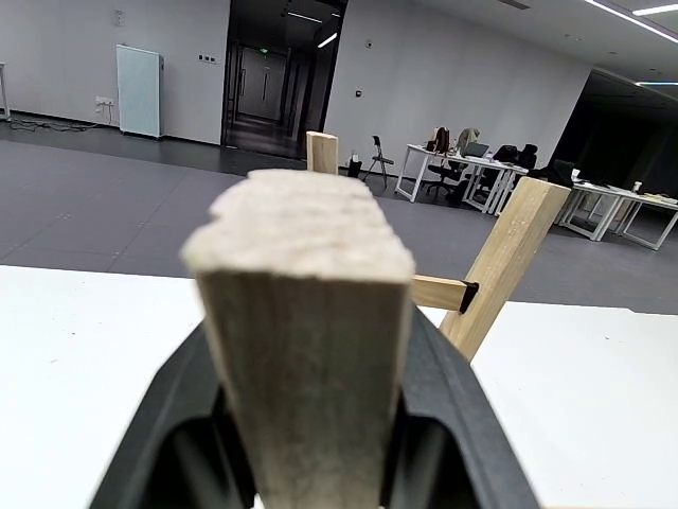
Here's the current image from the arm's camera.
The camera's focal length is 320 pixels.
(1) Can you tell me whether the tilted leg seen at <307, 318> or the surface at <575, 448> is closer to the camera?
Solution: the tilted leg seen at <307, 318>
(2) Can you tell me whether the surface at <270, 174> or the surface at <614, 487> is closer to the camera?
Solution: the surface at <270, 174>
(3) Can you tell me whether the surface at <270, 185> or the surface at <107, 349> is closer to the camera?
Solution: the surface at <270, 185>
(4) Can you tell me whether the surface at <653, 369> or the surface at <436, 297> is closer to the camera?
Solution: the surface at <436, 297>
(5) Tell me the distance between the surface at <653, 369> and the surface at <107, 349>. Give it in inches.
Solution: approximately 26.6 in
